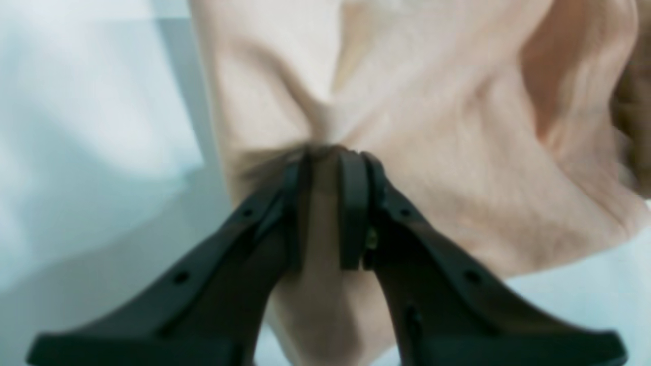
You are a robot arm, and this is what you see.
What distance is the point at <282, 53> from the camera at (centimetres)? roughly 10.4 centimetres
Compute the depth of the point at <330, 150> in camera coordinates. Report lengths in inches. roughly 4.5 inches
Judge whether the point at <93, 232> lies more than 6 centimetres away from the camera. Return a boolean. true
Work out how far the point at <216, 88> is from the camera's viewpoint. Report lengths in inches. roughly 3.9 inches
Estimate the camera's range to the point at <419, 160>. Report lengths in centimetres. roughly 12.7 centimetres
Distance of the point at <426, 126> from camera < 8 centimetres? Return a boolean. false
